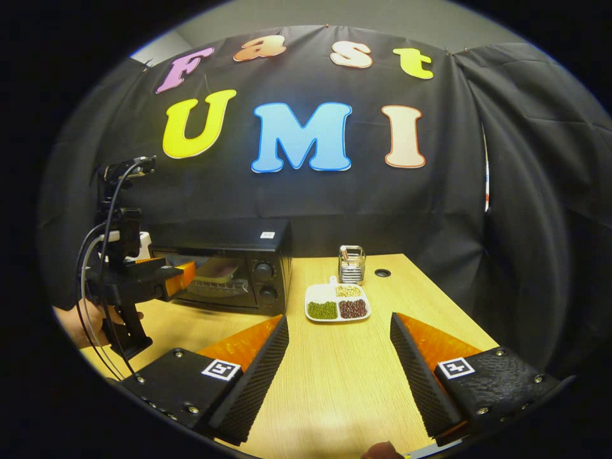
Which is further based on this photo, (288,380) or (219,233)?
(219,233)

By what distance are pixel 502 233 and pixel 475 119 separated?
52.3 cm

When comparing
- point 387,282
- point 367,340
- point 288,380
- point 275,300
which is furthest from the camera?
point 387,282

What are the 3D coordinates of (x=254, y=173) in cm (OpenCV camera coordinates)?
(-18.0, -21.3, 65.3)

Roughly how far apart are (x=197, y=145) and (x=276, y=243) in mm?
557

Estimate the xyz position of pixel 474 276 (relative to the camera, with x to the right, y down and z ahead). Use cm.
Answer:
(65.1, 21.1, 58.0)

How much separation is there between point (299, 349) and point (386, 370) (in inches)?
6.65

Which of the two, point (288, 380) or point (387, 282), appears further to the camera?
point (387, 282)

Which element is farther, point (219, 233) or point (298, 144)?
point (298, 144)

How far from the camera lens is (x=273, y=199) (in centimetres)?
67.8

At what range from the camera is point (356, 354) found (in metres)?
0.304

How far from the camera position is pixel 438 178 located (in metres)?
0.612

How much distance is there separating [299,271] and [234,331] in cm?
32.7

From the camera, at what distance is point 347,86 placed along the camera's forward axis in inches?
21.75

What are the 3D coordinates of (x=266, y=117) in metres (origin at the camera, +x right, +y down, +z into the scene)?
(-0.152, -0.429, 0.595)

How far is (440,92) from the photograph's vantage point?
510 millimetres

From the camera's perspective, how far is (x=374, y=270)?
0.626 meters

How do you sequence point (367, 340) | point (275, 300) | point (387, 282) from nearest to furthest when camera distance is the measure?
1. point (367, 340)
2. point (275, 300)
3. point (387, 282)

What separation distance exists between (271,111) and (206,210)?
457 mm

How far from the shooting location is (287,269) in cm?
51.1

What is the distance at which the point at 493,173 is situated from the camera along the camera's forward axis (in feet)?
1.526

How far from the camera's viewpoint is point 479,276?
1.837 ft

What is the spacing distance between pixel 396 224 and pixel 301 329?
0.520 m
